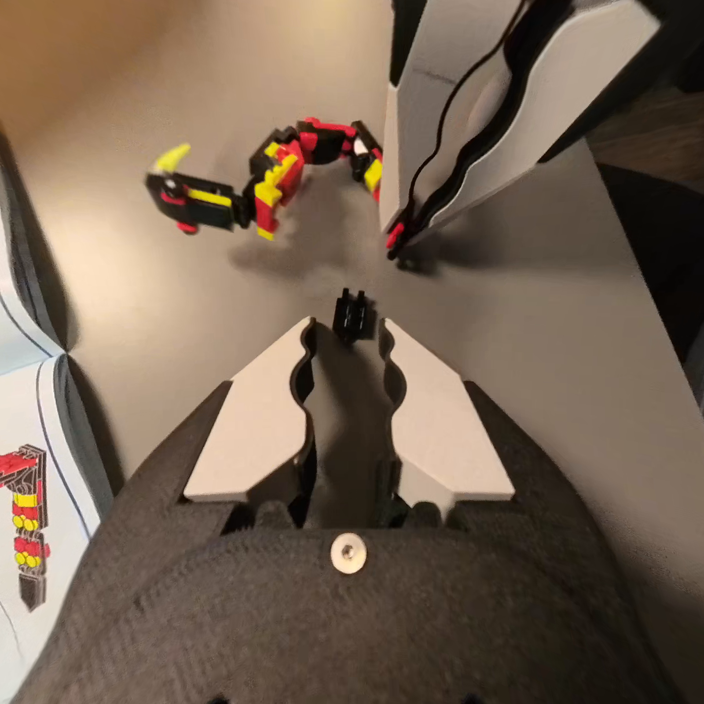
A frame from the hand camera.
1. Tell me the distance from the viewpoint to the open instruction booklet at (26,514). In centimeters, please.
That's 12.1 cm.
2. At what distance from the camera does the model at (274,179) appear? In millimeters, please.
That's 126 mm.
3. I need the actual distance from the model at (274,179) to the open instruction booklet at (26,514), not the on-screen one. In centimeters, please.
~17.2 cm
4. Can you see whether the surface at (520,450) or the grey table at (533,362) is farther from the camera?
The farther one is the grey table at (533,362).
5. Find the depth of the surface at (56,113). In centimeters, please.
I'd estimate 15.9 cm.
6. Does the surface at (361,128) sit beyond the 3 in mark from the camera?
yes
